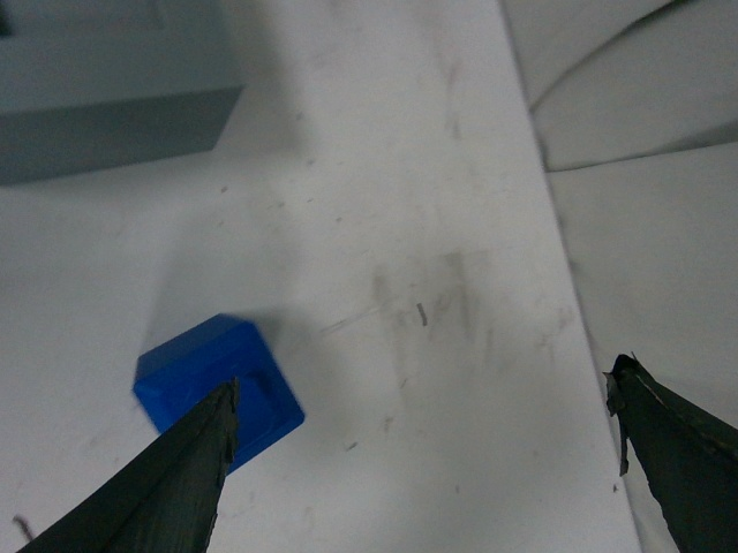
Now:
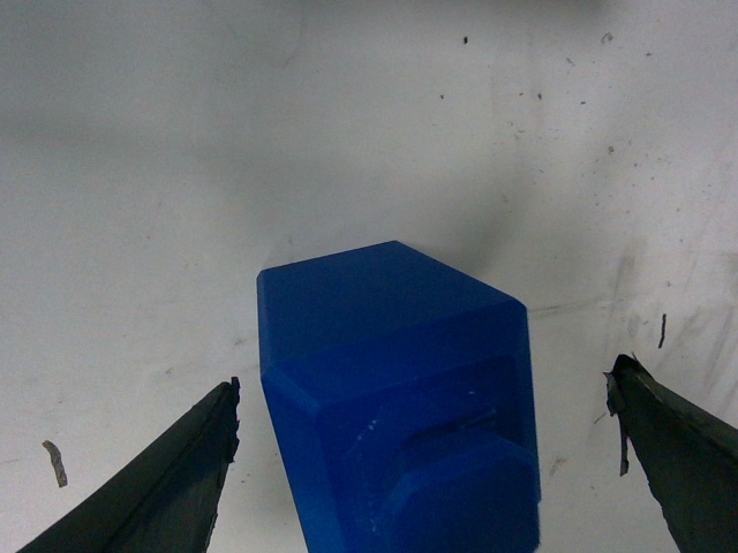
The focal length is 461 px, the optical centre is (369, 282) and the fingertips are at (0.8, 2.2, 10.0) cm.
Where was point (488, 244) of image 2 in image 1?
[284, 297]
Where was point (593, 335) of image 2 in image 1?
[375, 331]
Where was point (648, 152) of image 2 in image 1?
[364, 214]
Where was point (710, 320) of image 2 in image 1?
[452, 298]
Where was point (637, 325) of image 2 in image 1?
[402, 316]
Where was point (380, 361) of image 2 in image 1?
[188, 367]
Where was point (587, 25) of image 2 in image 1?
[295, 160]
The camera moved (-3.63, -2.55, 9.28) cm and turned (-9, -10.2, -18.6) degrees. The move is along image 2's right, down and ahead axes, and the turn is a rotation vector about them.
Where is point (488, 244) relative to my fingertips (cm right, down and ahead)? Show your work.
Same point in image 1: (284, 297)
Lens distortion: small
Corrected for the turn = (284, 297) rotated by (9, 10.2, 18.6) degrees = (377, 211)
Disparity in x = 377 - 488 = -111 px
Pixels from centre = 377 - 369 = 8 px
Depth = (focal length · move right - pixels from centre · move ahead) / disparity = (461 · (-3.63) - 8 · 9.28) / (-111) = (-1673.43 - 74.24) / (-111) = -1747.67 / (-111) = 15.7 cm
Right of the camera = (x - centre x) · depth / focal length = (488 - 369) · 15.7 / 461 = 4.1 cm
Down from the camera = (y - centre y) · depth / focal length = (244 - 282) · 15.7 / 461 = -1.3 cm
Offset = (right, down, depth) - fingertips = (4.1, -1.3, 15.7) - (0.8, 2.2, 10.0) = (3.3, -3.5, 5.7) cm
If I closed now, would that point be between the fingertips? no
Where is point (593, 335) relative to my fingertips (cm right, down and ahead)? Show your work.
Same point in image 1: (375, 331)
Lens distortion: small
Corrected for the turn = (375, 331) rotated by (9, 10.2, 18.6) degrees = (452, 272)
Disparity in x = 452 - 593 = -141 px
Pixels from centre = 452 - 369 = 83 px
Depth = (focal length · move right - pixels from centre · move ahead) / disparity = (461 · (-3.63) - 83 · 9.28) / (-141) = (-1673.43 - 770.24) / (-141) = -2443.67 / (-141) = 17.3 cm
Right of the camera = (x - centre x) · depth / focal length = (593 - 369) · 17.3 / 461 = 8.4 cm
Down from the camera = (y - centre y) · depth / focal length = (335 - 282) · 17.3 / 461 = 2.0 cm
Offset = (right, down, depth) - fingertips = (8.4, 2.0, 17.3) - (0.8, 2.2, 10.0) = (7.6, -0.2, 7.3) cm
If I closed now, would that point be between the fingertips? no
